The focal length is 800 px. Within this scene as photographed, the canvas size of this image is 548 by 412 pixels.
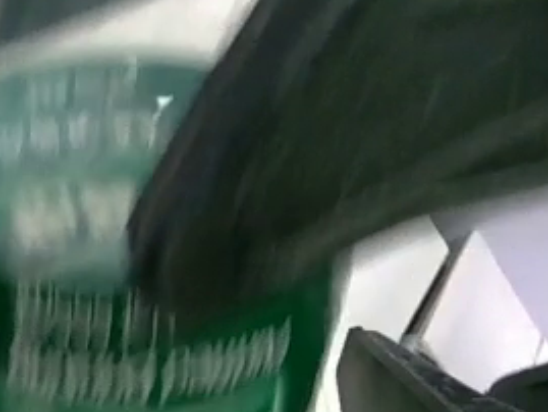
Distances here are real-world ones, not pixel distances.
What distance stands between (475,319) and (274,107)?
678 millimetres

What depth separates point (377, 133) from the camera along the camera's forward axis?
0.275 feet

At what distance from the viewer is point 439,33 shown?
0.269 ft

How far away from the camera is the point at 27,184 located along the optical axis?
0.10 m

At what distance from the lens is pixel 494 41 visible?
0.09 meters

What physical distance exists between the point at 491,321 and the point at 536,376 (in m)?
0.26

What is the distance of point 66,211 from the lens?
0.313ft

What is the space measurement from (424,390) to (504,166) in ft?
0.12

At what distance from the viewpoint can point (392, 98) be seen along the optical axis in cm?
8.3

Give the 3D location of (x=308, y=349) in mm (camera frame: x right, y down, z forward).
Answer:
(5, 20, 112)

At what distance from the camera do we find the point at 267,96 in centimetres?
8.0

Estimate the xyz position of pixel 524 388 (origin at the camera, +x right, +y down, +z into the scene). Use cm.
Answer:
(14.8, 10.9, 49.8)

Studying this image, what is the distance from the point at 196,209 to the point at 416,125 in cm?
2.4

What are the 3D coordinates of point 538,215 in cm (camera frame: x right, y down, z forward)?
(23.4, 0.9, 76.0)

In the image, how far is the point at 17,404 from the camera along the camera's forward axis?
0.337 feet

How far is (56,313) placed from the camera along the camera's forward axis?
0.318ft

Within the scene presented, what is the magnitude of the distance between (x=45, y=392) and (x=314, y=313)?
0.121 feet
